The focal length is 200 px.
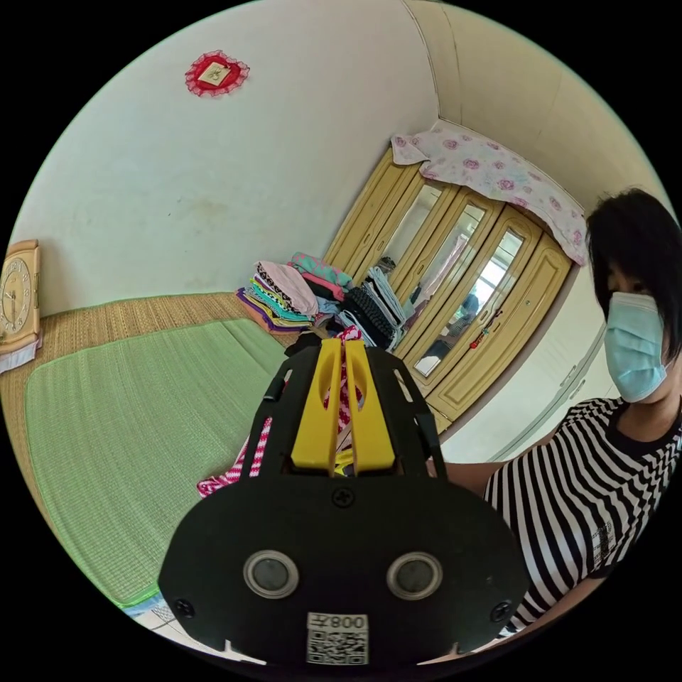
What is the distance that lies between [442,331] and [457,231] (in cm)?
76.7

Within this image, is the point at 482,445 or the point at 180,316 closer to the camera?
the point at 180,316

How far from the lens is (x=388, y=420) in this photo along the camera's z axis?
0.075m

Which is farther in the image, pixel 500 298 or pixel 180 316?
pixel 500 298

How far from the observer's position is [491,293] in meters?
1.185

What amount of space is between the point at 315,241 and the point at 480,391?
5.707 feet

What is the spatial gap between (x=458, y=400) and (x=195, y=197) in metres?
2.052

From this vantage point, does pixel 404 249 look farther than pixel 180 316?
Yes

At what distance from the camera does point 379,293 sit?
3.916 ft

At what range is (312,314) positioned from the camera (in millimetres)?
1122

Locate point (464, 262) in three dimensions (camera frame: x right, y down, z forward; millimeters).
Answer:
(863, -617, 1216)

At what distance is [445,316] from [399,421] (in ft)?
4.855

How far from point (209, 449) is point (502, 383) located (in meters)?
1.719

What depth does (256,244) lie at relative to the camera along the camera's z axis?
1008mm

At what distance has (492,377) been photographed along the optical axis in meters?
1.279

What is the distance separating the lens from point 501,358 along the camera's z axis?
1.230 metres

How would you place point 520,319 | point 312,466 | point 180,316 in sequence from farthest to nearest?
point 520,319 > point 180,316 > point 312,466

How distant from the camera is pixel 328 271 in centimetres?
120.1

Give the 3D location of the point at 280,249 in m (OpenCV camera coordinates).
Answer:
(-0.419, -0.648, 1.191)

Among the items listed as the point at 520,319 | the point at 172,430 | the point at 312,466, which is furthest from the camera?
the point at 520,319

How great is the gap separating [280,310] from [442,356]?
1191 millimetres

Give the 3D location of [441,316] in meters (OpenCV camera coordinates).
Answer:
(0.709, -0.231, 1.355)

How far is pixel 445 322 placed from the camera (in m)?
1.354
